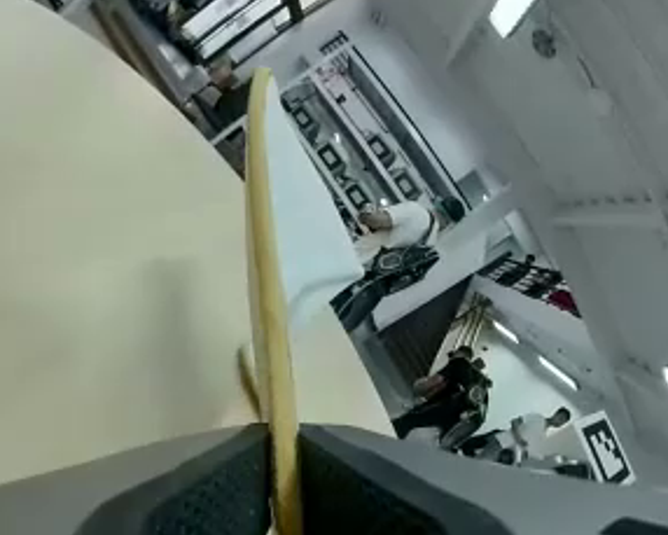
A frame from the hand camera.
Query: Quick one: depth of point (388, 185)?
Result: 326.9 centimeters
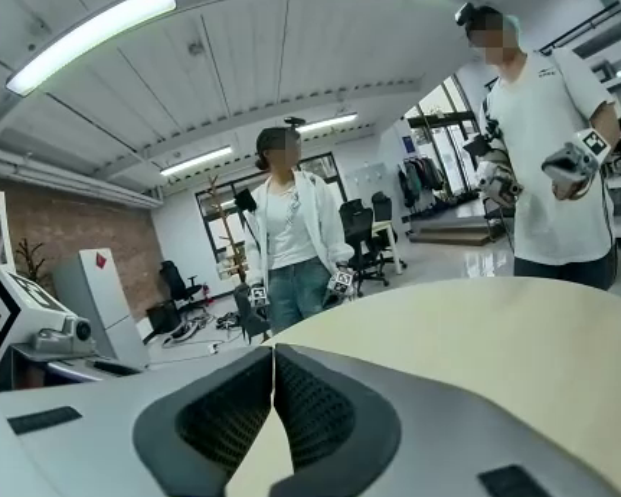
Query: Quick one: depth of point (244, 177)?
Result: 457.1 centimeters
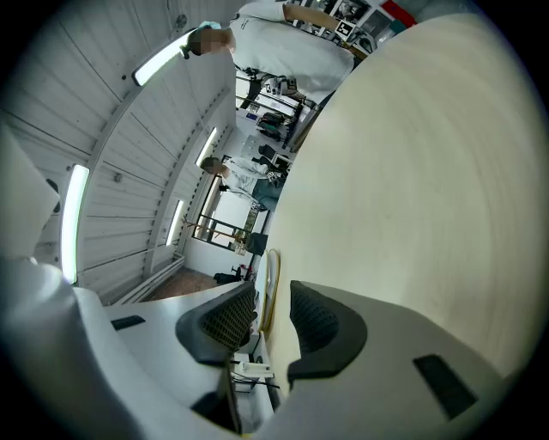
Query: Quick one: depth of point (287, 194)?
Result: 63.3 centimeters
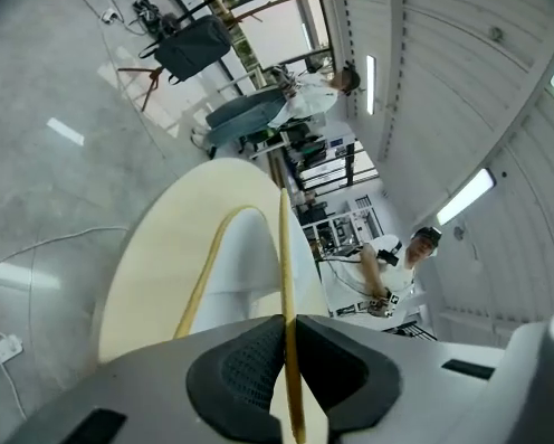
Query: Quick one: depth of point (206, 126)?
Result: 181.9 centimeters
